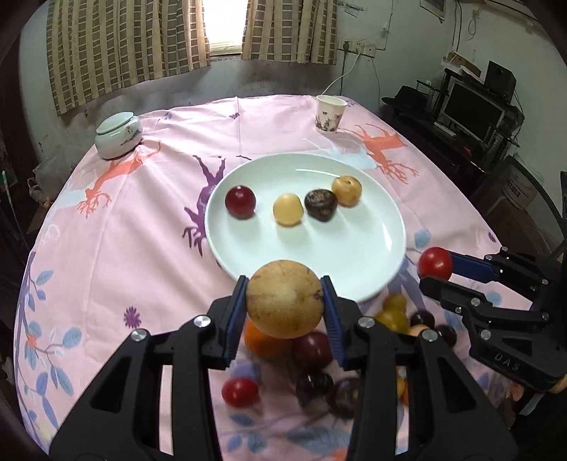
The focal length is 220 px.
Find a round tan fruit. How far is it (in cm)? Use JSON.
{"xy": [285, 298], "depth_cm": 9.5}
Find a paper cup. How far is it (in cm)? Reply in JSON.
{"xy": [329, 113], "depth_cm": 43.1}
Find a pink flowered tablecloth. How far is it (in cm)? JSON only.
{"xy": [117, 227], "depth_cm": 26.3}
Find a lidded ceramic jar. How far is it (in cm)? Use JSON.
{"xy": [118, 135], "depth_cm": 36.4}
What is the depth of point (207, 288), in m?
0.219
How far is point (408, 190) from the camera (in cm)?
35.1
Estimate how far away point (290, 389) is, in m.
0.158
